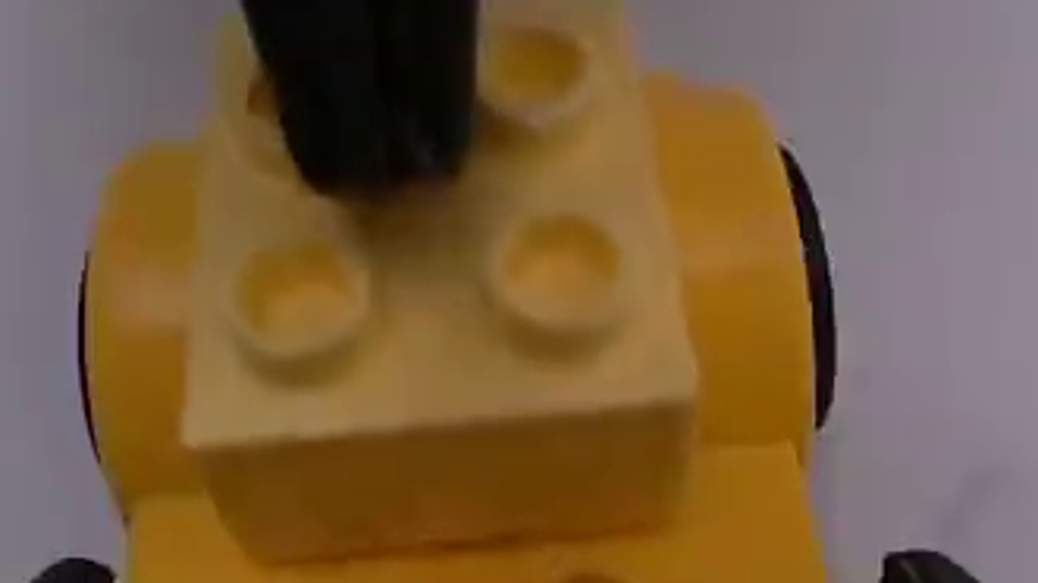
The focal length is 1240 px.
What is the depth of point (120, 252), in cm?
9.6
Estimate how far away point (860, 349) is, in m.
0.121
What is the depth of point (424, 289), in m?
0.080
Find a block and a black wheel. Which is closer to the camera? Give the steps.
Block: at (453, 365), depth ≈ 7.8 cm
Black wheel: at (829, 374), depth ≈ 10.7 cm
Compare the depths: 7.8 < 10.7
Answer: block
